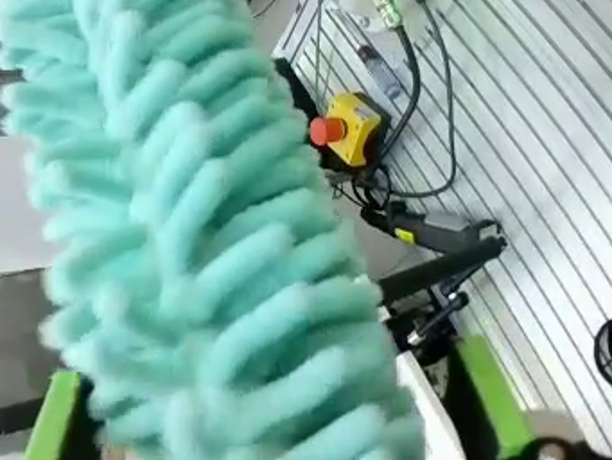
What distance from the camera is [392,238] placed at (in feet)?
2.904

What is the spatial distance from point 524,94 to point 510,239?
17.7 centimetres

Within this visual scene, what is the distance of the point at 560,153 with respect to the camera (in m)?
0.678

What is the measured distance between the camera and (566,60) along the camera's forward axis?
2.106ft

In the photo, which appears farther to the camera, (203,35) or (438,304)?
(438,304)

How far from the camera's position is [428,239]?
81.5 centimetres

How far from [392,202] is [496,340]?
0.780 ft

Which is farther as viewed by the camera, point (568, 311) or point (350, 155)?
point (350, 155)

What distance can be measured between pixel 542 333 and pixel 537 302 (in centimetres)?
3.9

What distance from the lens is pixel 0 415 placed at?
1.235 feet

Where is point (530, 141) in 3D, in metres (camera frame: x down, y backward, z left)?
(-0.098, -0.708, -0.259)

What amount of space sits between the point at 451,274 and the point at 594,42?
28.5 centimetres

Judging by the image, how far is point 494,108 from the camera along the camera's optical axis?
73.7 cm

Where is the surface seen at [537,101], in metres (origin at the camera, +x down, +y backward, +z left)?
(-0.139, -0.685, -0.262)

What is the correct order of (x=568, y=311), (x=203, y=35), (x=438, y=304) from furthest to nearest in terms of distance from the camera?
(x=438, y=304) > (x=568, y=311) > (x=203, y=35)

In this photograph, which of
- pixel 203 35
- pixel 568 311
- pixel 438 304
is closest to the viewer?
pixel 203 35

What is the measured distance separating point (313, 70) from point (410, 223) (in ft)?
0.993

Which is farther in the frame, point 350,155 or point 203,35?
point 350,155

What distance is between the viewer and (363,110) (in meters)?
0.865

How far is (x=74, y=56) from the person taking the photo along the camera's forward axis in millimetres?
144

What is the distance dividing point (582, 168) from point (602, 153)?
31 mm

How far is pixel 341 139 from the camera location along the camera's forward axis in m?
0.873

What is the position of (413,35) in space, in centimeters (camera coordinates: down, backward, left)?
(-24.2, -78.0, -13.8)
